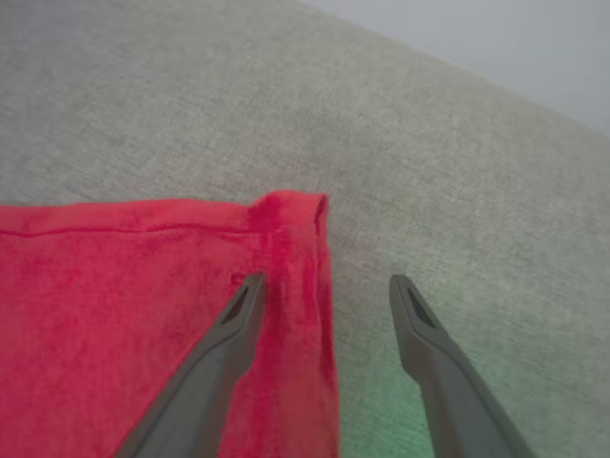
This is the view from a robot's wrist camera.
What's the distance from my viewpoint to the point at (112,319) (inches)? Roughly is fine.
I'd estimate 4 in.
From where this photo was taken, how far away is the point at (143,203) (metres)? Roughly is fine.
Estimated at 0.12 m.
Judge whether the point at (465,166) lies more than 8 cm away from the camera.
Yep
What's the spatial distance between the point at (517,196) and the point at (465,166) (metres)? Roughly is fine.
The distance is about 0.03 m.
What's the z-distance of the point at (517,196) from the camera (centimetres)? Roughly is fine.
The point at (517,196) sits about 14 cm away.
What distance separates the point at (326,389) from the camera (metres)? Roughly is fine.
Maybe 0.10 m.
